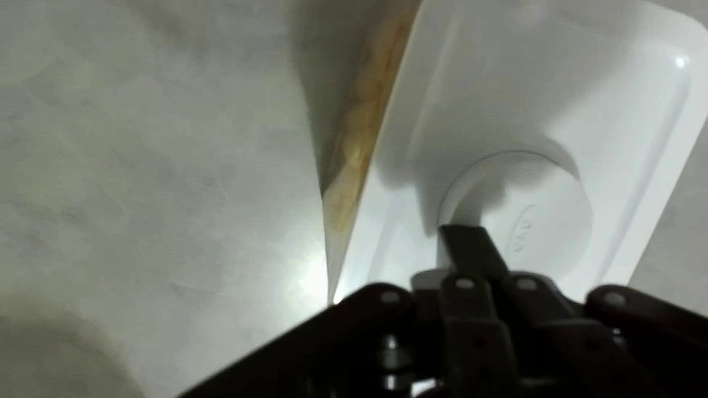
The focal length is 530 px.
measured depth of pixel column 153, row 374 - 15.1 inches
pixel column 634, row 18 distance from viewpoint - 6.4 inches
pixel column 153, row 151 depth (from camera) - 13.0 inches
